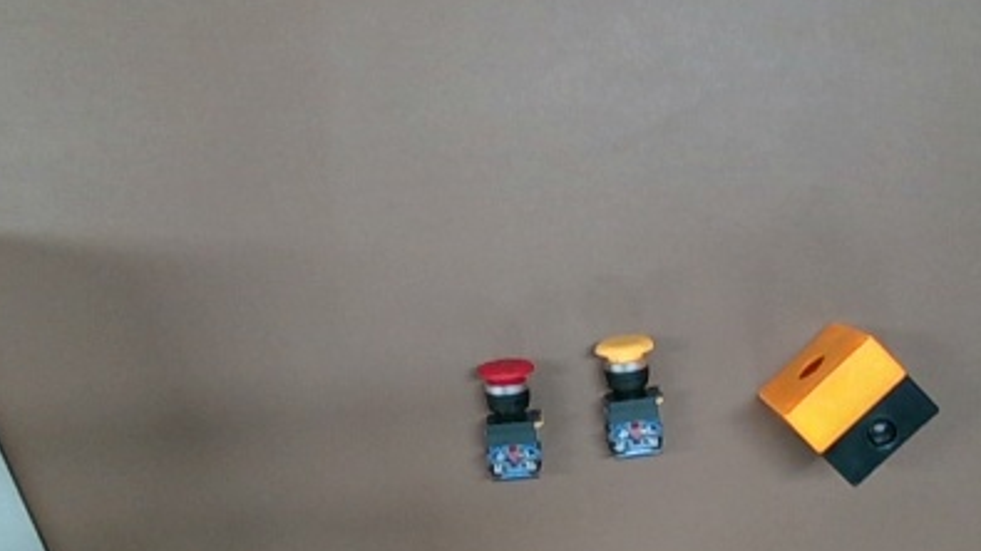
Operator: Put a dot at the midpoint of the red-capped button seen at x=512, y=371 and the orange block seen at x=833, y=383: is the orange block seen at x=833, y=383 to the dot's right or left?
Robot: Right
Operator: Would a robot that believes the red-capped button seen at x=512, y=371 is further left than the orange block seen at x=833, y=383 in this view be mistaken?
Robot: No
